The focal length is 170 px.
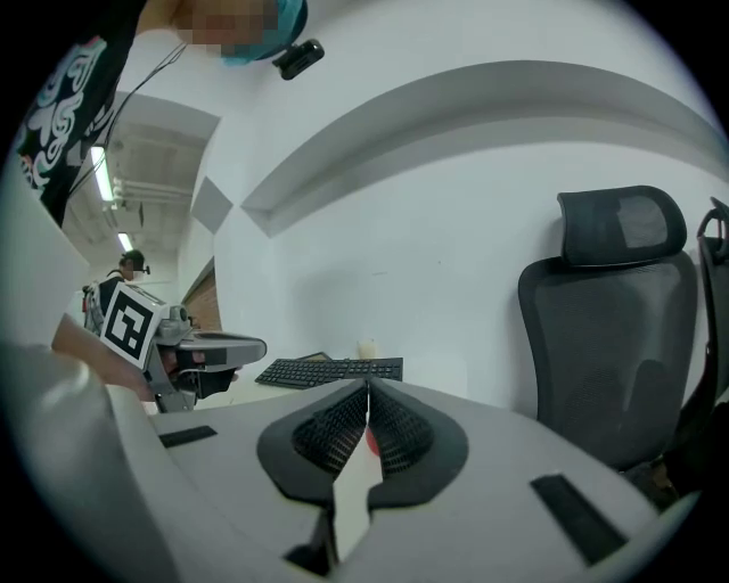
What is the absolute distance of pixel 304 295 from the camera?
70.1cm

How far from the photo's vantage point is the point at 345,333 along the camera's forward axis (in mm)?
606

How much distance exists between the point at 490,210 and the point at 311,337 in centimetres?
76.0

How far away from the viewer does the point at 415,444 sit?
6.4 cm

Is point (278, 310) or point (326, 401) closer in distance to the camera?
point (326, 401)

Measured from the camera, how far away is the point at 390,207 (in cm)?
48.5

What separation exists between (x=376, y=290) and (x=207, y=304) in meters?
2.475

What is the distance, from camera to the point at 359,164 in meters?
0.520

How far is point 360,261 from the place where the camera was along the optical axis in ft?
1.812

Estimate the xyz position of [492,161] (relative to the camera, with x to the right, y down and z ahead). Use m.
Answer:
(0.328, -0.345, 0.327)

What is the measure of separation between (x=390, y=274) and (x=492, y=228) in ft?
0.992

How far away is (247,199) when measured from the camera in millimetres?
650

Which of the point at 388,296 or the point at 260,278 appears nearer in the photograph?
the point at 388,296

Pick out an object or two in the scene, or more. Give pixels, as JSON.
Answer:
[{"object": "apple", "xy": [370, 441]}]

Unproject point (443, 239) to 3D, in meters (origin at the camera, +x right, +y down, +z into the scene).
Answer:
(0.200, -0.139, 0.421)

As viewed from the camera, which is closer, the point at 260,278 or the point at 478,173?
the point at 478,173

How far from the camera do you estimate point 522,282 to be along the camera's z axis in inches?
11.67
